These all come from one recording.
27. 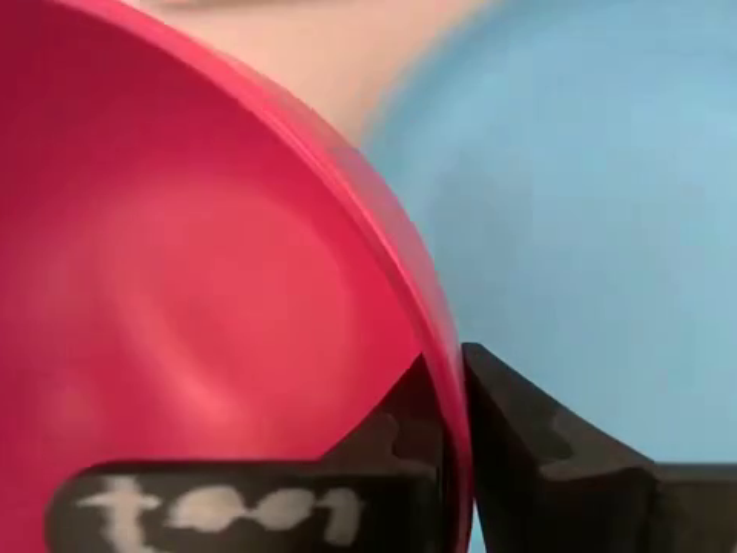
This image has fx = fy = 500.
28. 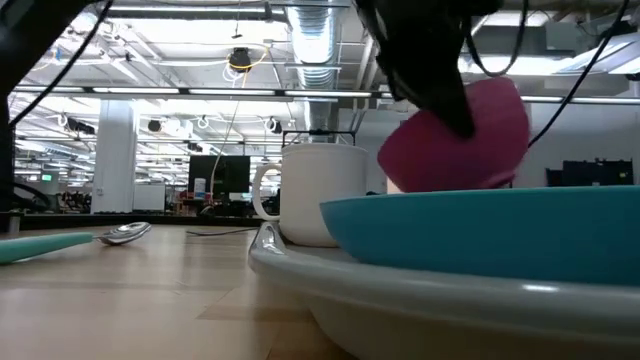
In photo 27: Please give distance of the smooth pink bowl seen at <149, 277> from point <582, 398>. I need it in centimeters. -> 15.8
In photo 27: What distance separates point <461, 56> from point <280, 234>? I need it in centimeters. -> 13.8
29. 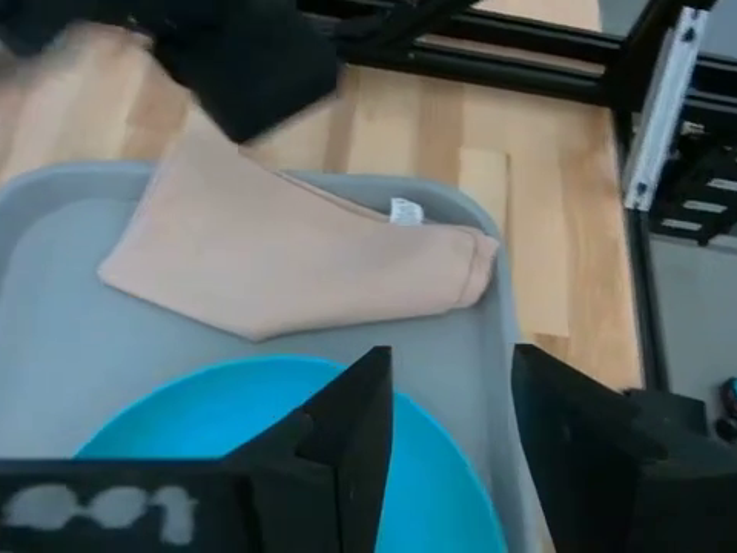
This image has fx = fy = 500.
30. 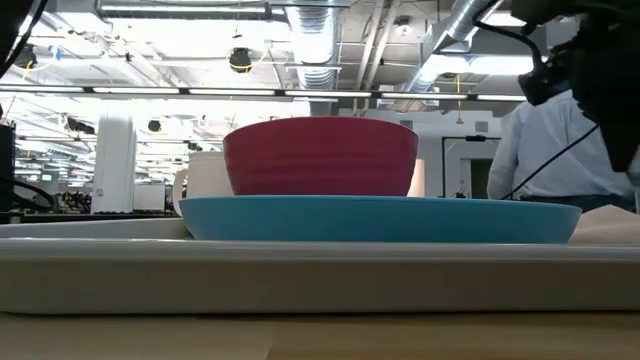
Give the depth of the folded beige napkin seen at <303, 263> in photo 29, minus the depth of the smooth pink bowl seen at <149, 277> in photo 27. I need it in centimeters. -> 21.2
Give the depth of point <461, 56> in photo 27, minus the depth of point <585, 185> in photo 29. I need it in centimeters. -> -19.4
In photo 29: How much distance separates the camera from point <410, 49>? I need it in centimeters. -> 43.4
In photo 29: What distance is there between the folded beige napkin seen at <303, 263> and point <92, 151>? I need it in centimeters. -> 18.5
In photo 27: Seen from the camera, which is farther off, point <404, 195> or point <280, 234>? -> point <404, 195>
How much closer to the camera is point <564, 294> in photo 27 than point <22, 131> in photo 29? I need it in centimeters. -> 20.0
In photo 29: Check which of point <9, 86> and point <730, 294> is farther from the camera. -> point <730, 294>
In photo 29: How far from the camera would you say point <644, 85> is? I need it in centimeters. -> 41.3
